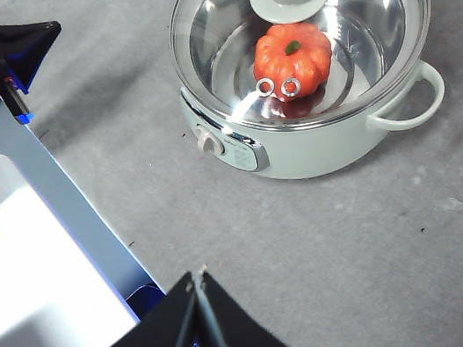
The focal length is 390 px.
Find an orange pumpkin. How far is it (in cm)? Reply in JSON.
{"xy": [293, 52], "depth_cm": 39.6}
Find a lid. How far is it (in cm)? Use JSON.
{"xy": [376, 32], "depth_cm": 43.0}
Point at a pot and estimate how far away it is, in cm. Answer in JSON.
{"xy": [309, 136], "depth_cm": 35.3}
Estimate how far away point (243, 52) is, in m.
0.486
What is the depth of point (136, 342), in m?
0.084
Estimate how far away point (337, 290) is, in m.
0.420
